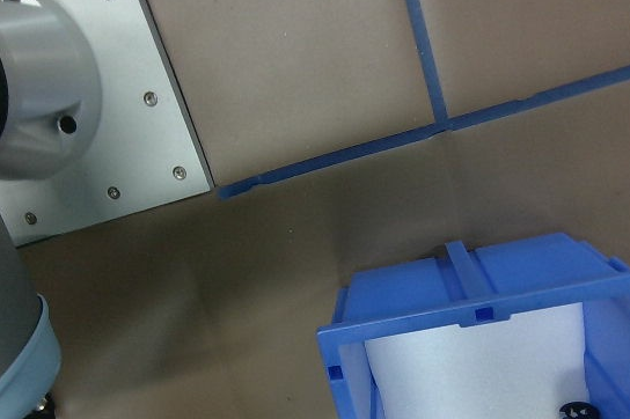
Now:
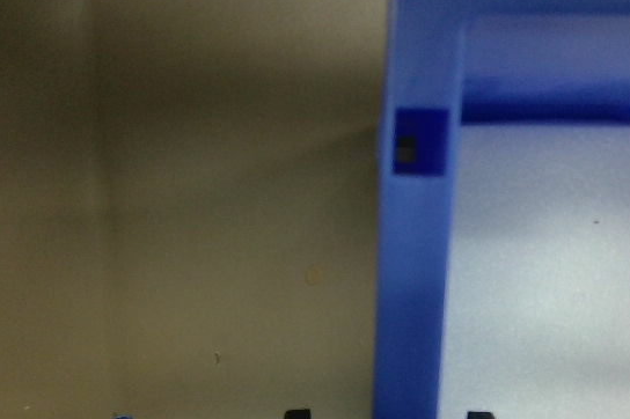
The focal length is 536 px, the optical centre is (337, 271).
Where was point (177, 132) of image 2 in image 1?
[244, 306]
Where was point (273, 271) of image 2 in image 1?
[305, 355]
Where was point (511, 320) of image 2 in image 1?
[415, 357]
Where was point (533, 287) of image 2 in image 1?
[420, 342]
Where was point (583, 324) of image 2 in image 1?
[447, 352]
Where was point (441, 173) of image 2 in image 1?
[342, 378]
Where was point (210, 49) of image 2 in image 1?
[250, 268]
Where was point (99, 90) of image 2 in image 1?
[203, 296]
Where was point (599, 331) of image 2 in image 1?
[455, 353]
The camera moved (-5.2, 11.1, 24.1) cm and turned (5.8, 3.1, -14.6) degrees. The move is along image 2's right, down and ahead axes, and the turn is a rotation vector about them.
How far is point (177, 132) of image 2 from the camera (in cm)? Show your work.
In image 1: (244, 306)
Lens distortion: small
With the camera's turn undone = (244, 306) rotated by (-5.8, -3.1, 14.6) degrees = (200, 332)
Parallax in y = 332 - 132 = 200 px
Pixels from centre = 332 - 271 = 61 px
Depth = (focal length · move down - pixels from centre · move ahead) / parallax = (536 · 11.1 - 61 · 24.1) / 200 = (5949.6 - 1470.1) / 200 = 4479.5 / 200 = 22.4 cm
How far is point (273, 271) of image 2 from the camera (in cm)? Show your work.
In image 1: (305, 355)
Lens distortion: small
With the camera's turn undone = (305, 355) rotated by (-5.8, -3.1, 14.6) degrees = (247, 397)
Parallax in y = 397 - 271 = 126 px
Pixels from centre = 397 - 271 = 126 px
Depth = (focal length · move down - pixels from centre · move ahead) / parallax = (536 · 11.1 - 126 · 24.1) / 126 = (5949.6 - 3036.6) / 126 = 2913 / 126 = 23.1 cm
